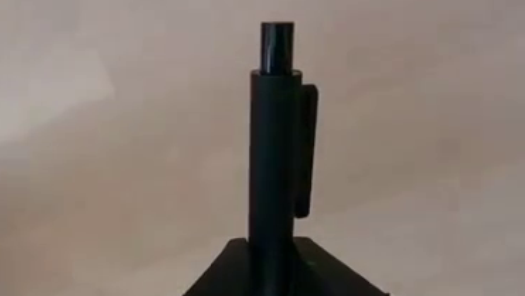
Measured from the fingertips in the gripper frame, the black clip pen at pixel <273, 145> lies 0.001 m right, 0.031 m up and 0.010 m back.
